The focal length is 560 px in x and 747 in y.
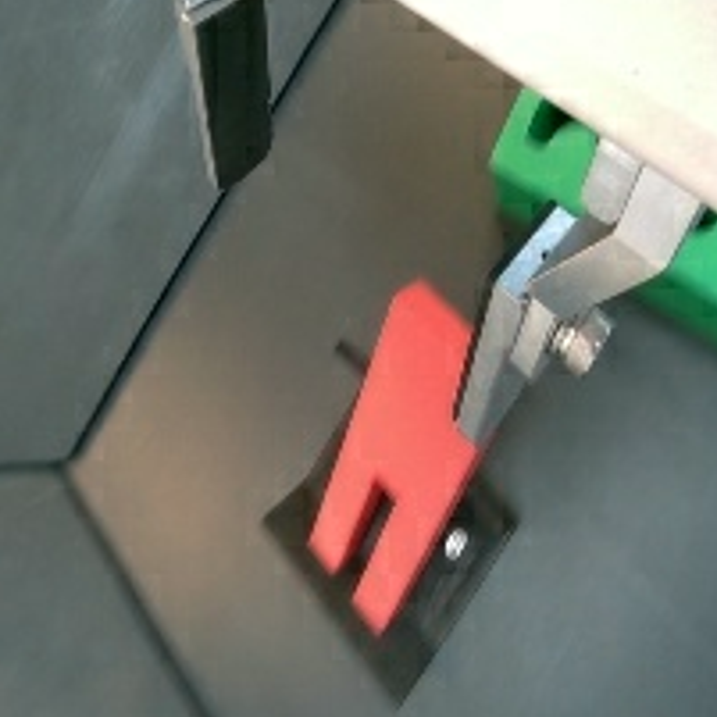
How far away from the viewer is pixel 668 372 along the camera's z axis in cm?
33.5

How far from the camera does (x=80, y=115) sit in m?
0.399

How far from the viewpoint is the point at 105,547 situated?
0.435 metres

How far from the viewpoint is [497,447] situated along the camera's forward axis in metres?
0.357

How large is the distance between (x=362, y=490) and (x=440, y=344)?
91 mm

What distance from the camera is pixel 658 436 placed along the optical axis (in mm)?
332

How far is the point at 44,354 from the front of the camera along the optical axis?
431mm

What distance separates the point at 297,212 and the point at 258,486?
158mm

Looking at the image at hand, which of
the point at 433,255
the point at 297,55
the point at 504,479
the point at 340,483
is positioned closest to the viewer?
the point at 340,483

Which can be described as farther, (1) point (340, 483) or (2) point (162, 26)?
(2) point (162, 26)

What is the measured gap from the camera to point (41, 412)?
0.440 metres

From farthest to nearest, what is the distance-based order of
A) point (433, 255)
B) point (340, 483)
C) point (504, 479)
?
1. point (433, 255)
2. point (504, 479)
3. point (340, 483)

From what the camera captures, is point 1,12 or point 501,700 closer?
point 501,700

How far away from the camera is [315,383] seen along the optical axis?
15.77 inches

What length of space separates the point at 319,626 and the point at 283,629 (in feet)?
0.088

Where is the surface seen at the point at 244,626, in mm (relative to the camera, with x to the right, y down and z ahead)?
(-82, 145, 392)

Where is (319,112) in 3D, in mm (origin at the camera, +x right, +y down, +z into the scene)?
(-31, -142, 429)

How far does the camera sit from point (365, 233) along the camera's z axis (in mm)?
404

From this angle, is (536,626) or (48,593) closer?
(536,626)

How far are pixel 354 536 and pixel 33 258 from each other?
294 millimetres

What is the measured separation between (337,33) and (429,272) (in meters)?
0.165

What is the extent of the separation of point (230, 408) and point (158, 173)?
0.147 metres

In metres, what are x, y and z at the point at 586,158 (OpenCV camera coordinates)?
(0.125, -0.082, 0.316)
